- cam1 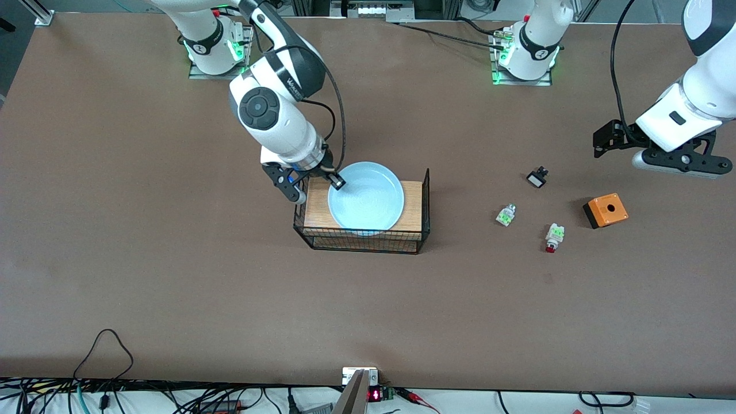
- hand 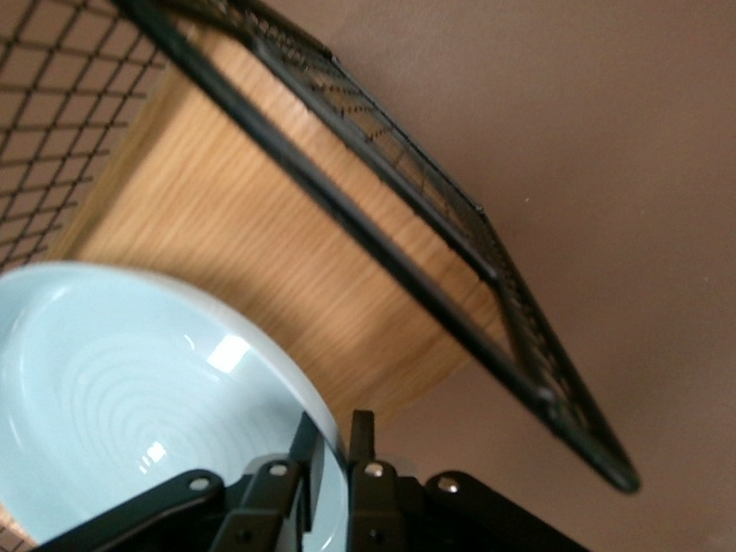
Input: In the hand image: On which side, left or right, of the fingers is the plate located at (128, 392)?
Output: left
